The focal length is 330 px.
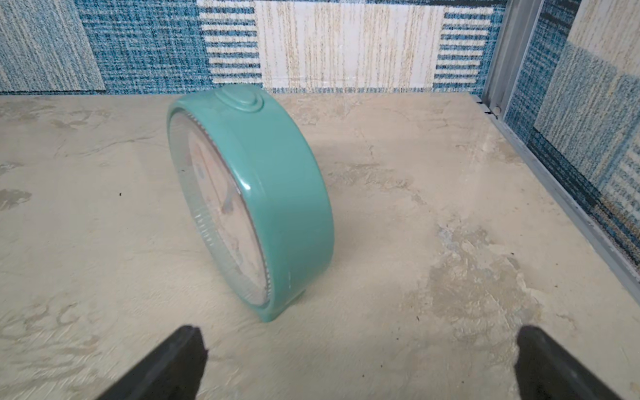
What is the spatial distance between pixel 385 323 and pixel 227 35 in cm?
39.2

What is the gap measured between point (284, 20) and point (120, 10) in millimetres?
201

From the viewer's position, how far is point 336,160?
0.347 meters

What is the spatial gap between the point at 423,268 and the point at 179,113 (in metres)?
0.191

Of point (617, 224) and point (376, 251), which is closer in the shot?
point (376, 251)

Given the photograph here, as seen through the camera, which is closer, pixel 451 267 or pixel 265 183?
pixel 265 183

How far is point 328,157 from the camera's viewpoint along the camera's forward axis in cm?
35.1

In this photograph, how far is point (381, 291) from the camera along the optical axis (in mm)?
236

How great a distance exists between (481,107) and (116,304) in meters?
0.457

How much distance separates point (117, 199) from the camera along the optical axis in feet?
1.029

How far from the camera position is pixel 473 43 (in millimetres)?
438

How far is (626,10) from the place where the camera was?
260 millimetres

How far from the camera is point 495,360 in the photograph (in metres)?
0.199

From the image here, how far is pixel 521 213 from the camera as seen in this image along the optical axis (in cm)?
28.4

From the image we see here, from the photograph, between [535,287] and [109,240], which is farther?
[109,240]

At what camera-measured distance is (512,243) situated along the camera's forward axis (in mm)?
260

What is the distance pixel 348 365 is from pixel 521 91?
0.427 meters

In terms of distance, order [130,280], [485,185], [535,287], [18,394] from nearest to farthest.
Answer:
[18,394], [535,287], [130,280], [485,185]

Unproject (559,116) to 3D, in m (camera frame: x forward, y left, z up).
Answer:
(0.363, -0.295, 0.095)

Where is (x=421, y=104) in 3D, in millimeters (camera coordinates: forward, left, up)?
(428, -142, 124)

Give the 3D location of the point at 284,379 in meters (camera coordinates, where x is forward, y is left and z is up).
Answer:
(0.201, 0.018, -0.093)

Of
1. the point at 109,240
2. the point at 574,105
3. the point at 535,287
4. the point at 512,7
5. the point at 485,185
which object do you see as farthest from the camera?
the point at 512,7

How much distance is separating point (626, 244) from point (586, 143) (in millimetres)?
105
